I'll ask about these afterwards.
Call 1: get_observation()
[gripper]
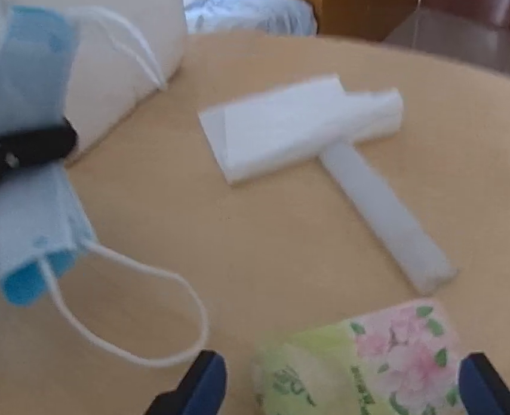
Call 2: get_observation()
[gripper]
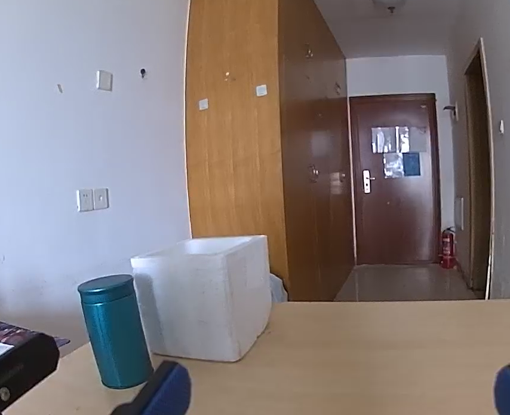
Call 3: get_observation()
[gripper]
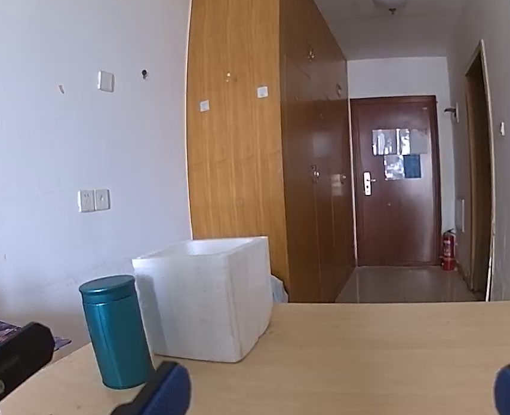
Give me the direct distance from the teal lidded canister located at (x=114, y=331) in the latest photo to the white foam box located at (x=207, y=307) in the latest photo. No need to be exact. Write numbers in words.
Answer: fourteen centimetres
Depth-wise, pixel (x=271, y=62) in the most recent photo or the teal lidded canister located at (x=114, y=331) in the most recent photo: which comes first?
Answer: the teal lidded canister located at (x=114, y=331) in the most recent photo
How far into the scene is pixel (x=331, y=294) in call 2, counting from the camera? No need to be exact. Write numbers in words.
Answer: two hundred ninety-four centimetres
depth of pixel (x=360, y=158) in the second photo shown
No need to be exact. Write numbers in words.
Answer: four hundred eighteen centimetres
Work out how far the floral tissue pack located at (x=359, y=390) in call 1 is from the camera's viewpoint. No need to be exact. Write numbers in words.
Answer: twelve centimetres
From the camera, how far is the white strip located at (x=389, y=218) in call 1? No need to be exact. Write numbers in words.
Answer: seventeen centimetres
